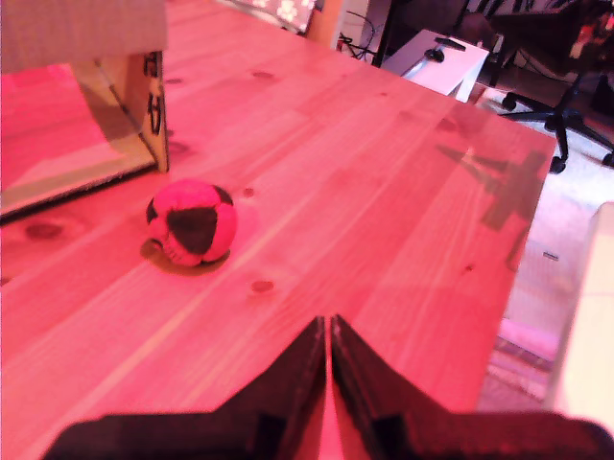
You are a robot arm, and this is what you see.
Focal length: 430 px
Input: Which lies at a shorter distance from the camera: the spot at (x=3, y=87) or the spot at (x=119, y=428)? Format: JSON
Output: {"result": "spot at (x=119, y=428)"}
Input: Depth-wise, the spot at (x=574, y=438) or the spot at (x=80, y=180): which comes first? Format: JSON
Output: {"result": "spot at (x=574, y=438)"}
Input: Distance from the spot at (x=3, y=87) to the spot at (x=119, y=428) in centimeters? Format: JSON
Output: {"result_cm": 47.6}
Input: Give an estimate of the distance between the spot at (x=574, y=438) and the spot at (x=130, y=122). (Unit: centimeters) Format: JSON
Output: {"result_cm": 41.6}
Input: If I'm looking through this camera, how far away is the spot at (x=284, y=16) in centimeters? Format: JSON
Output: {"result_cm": 69.6}
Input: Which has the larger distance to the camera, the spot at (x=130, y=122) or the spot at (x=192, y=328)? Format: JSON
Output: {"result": "spot at (x=130, y=122)"}
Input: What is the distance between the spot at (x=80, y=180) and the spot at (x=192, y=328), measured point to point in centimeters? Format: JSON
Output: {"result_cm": 16.1}
